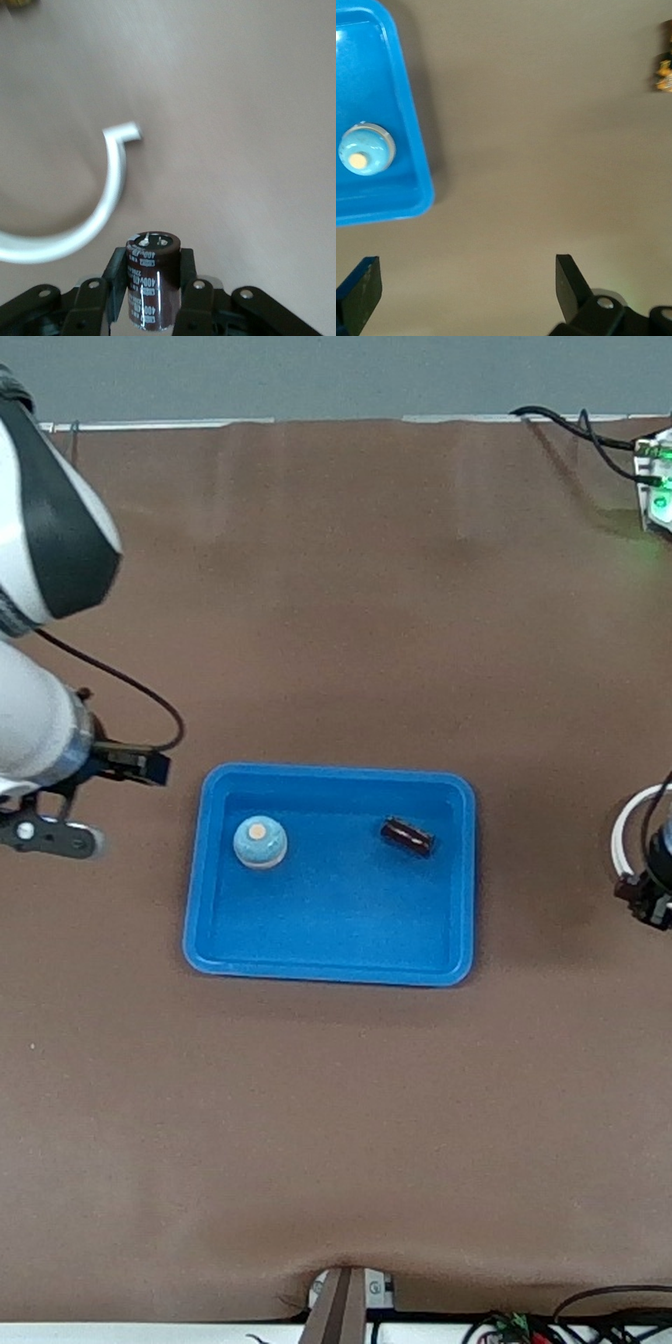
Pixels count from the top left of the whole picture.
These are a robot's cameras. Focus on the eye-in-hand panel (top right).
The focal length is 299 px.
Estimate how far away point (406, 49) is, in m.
0.34
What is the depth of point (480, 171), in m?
0.40
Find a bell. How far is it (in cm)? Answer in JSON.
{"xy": [366, 149], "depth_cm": 34.3}
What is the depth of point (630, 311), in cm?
10.6
